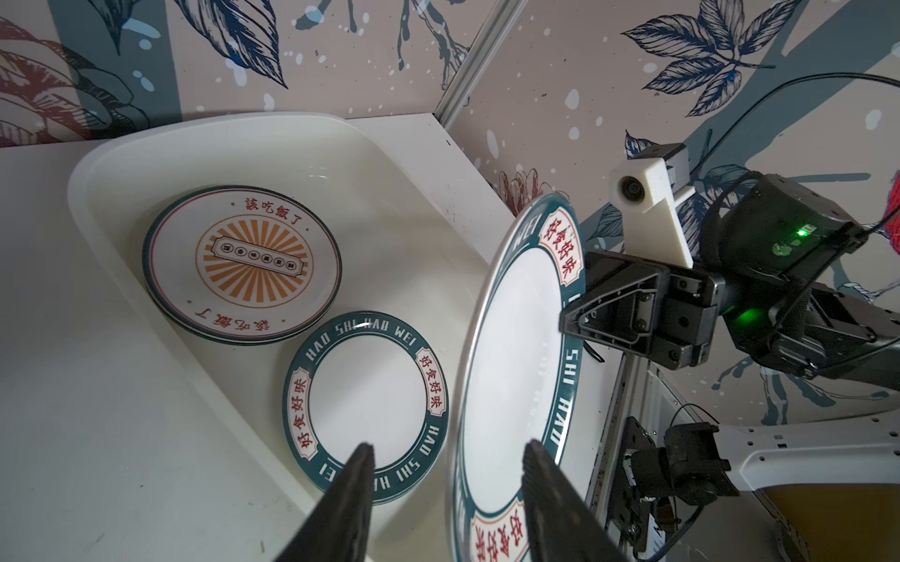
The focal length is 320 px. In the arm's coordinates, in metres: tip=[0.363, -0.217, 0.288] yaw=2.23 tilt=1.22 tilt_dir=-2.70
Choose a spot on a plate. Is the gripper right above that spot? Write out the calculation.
Plate: pixel (242, 256)
Where the gripper would land: (287, 519)
Error right in the image ≈ -0.115 m
Error up in the image ≈ 0.212 m
Image right, in the arm's axes = (cos(yaw), sin(yaw)) = (cos(2.23), sin(2.23)) = (-0.612, 0.790)
Image up, in the arm's axes = (-sin(yaw), cos(yaw)) = (-0.790, -0.612)
Move = error right * image right + error up * image up = -0.115 * (-0.612, 0.790) + 0.212 * (-0.790, -0.612) = (-0.097, -0.221) m
Target = tip + move = (0.363, -0.217) + (-0.097, -0.221) = (0.266, -0.438) m
Distance to move = sqrt((-0.097)^2 + (-0.221)^2) = 0.241 m
Lined up (within 0.02 m)? 0.241 >= 0.02, so no
